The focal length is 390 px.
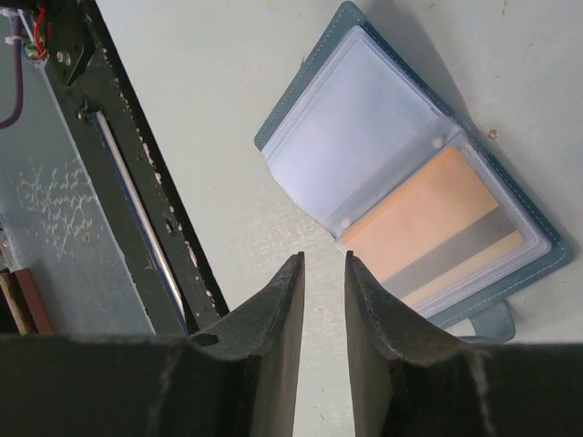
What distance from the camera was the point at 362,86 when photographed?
7.40 inches

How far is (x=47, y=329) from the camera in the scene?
653 millimetres

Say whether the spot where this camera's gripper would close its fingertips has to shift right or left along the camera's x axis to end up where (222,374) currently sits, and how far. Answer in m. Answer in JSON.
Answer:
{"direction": "left", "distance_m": 0.020}

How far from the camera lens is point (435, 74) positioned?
180mm

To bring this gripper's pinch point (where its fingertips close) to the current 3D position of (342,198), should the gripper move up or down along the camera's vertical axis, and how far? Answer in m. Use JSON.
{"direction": "up", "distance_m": 0.028}

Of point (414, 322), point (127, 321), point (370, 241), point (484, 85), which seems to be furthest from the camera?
point (127, 321)

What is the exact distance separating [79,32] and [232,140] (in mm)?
205

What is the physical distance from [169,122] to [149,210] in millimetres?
94

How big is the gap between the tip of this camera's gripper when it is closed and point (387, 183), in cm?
7.0

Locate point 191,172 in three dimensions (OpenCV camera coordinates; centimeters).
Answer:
(-8.0, -3.7, 32.6)

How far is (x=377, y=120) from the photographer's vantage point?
189mm

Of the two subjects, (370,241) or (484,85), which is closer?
(484,85)

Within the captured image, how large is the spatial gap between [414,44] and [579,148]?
0.09m

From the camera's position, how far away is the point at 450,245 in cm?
18.2

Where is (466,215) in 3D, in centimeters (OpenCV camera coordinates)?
(8.1, -0.1, 17.4)

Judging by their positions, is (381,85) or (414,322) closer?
(414,322)

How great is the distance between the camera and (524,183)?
0.17 m

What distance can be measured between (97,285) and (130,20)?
312 millimetres

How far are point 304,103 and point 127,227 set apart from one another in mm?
275

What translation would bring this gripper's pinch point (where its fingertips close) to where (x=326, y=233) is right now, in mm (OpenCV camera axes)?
(10, -7, 99)

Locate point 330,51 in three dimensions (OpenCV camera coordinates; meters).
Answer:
(0.020, -0.084, 0.196)

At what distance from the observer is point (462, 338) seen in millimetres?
199

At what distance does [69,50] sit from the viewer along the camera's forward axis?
38.8 centimetres

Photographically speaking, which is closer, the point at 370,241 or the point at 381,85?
the point at 381,85

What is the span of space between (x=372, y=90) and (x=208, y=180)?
0.553 ft

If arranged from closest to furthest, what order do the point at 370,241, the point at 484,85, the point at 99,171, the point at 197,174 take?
the point at 484,85 → the point at 370,241 → the point at 197,174 → the point at 99,171

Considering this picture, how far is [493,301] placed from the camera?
0.18 m
